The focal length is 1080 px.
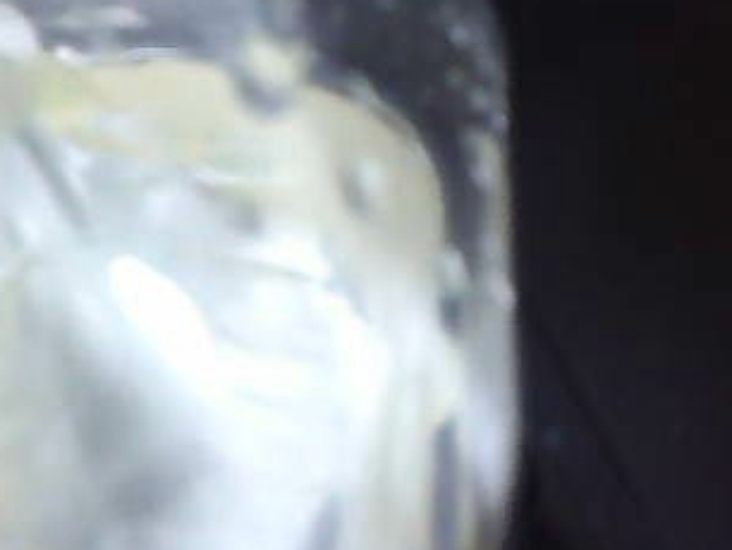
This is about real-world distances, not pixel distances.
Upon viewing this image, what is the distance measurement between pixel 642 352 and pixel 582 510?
0.140 ft

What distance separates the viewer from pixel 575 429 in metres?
0.256

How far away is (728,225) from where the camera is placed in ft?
0.739

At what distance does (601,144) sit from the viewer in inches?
9.23

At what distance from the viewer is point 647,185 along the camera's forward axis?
0.232 m

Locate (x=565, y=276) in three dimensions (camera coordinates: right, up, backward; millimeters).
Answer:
(44, 0, -247)

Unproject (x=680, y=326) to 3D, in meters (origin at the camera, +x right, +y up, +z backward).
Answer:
(0.065, -0.010, -0.236)

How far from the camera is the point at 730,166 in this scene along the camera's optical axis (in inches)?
8.74

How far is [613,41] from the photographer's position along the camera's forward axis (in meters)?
0.227

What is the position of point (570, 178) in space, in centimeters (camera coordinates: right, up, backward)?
(4.4, 2.1, -24.0)

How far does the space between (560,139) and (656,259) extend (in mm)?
32

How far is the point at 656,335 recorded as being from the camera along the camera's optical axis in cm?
23.9

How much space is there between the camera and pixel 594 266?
243mm

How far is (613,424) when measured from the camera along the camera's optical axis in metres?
0.250
